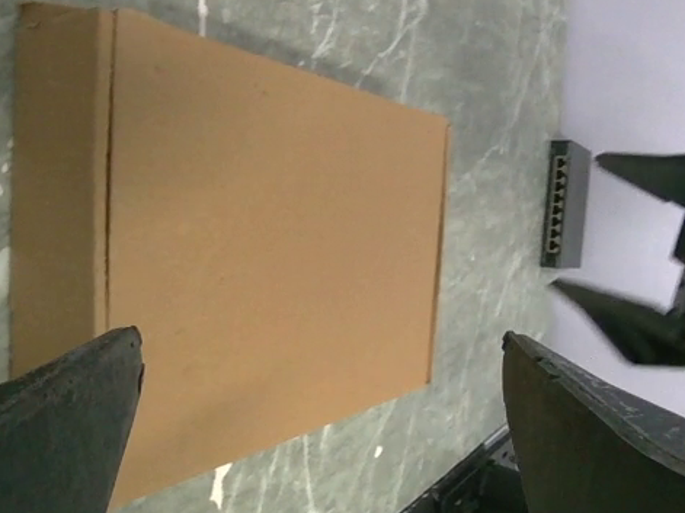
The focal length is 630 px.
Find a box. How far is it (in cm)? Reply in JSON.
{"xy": [229, 185], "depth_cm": 26.5}
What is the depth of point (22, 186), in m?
0.249
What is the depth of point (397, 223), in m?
0.379
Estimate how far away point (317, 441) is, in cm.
44.4
